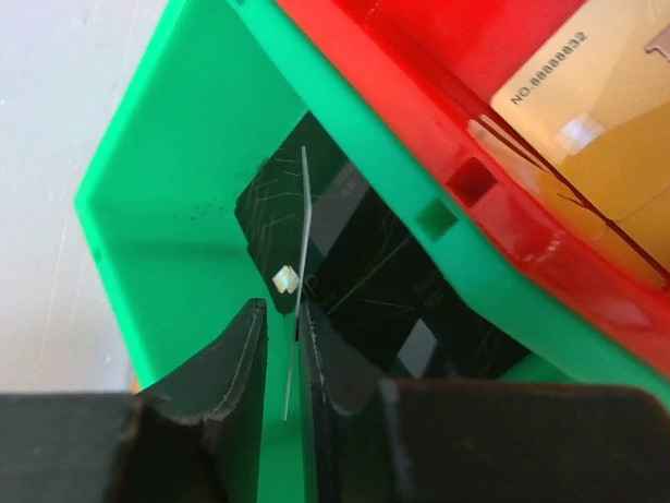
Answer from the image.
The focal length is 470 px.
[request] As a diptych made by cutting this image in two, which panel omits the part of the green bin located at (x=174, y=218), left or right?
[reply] right
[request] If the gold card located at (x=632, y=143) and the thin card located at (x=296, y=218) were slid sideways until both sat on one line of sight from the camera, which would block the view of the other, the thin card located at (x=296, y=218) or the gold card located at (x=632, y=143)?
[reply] the gold card
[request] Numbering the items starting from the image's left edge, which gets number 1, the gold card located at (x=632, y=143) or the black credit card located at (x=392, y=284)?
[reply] the black credit card
